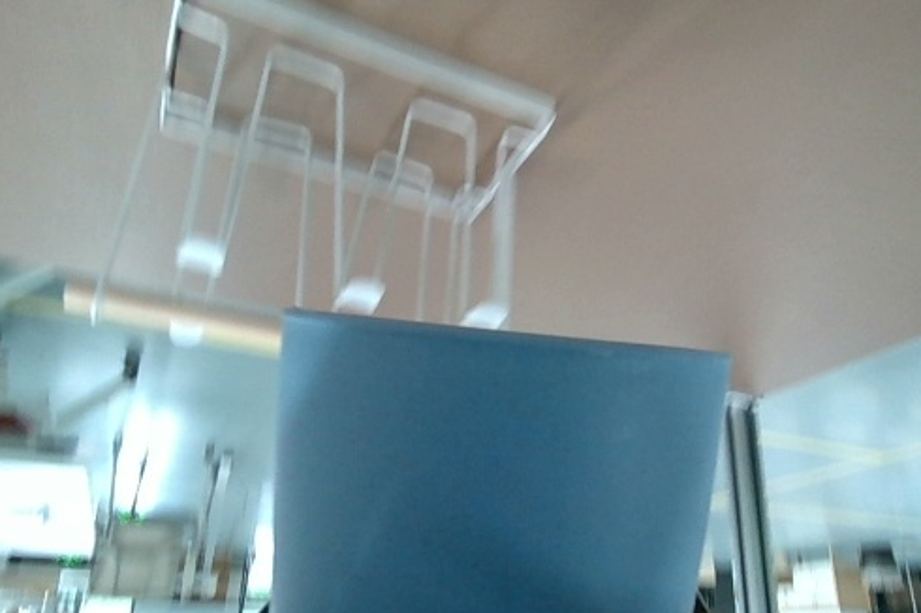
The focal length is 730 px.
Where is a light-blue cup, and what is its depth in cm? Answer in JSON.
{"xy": [493, 531], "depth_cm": 10.9}
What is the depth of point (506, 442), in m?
0.108
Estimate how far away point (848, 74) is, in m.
0.450
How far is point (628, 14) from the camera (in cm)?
40.6
